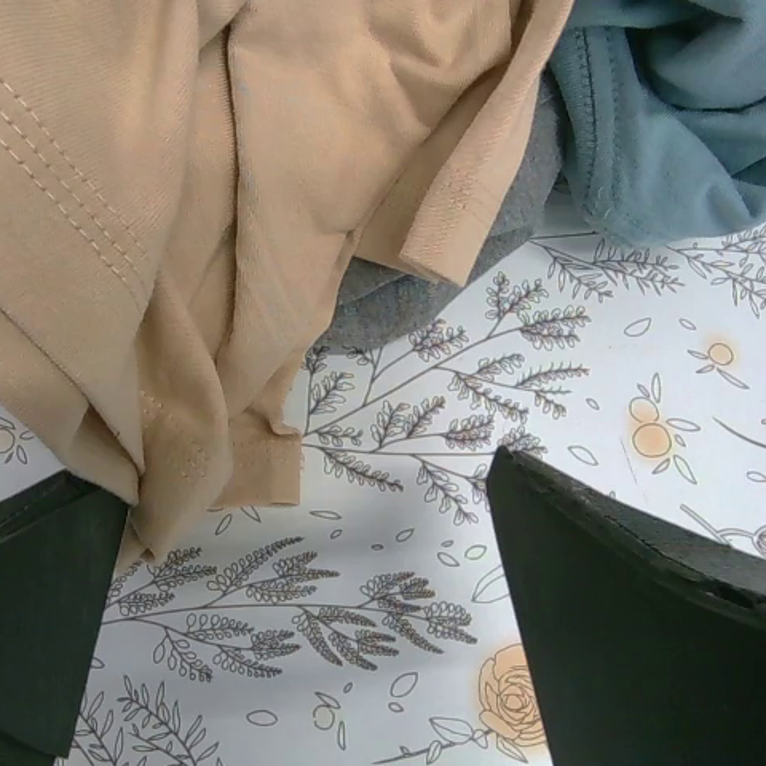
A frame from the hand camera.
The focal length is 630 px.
<question>Moving sideways, through which edge could the blue-grey cloth seen at x=691, y=96 leave the frame after the shorter trip: left or right?</question>
<answer>right</answer>
<question>One statement says the tan cloth seen at x=117, y=198 is right of the image centre; another says it is left. Which should be accepted, the second or the first?</question>
<answer>the second</answer>
<question>Between the tan cloth seen at x=117, y=198 and the image centre, which has the larger pixel x-coordinate, the centre or the object?</question>
<answer>the centre</answer>
